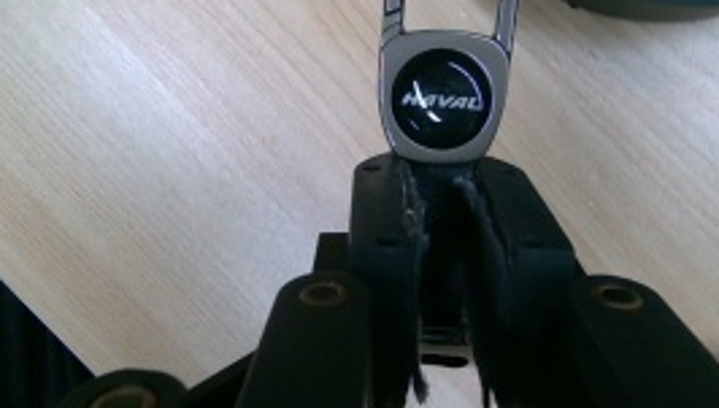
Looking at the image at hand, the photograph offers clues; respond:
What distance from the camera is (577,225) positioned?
0.184 meters

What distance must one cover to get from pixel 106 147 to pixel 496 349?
162 millimetres

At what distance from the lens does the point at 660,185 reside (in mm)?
179

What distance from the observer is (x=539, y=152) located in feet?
0.598

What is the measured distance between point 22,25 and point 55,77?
0.78 inches

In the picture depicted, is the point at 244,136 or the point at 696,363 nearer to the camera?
the point at 696,363

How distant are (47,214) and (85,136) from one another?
3.1cm

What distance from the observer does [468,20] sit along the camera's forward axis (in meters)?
0.179

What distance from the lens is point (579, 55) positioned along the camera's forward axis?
17.6 cm

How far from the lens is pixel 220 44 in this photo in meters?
0.189

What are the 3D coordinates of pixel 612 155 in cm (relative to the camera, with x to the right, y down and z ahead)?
(7.9, -1.5, 18.0)

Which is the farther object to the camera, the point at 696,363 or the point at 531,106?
the point at 531,106

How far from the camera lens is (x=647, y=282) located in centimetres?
18.4

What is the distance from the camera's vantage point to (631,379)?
5.8cm

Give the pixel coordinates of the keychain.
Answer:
(444, 95)

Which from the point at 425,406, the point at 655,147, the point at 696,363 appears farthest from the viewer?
the point at 425,406

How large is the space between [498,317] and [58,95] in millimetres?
177

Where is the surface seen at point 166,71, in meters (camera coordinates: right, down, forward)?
(-0.063, -0.043, 0.193)
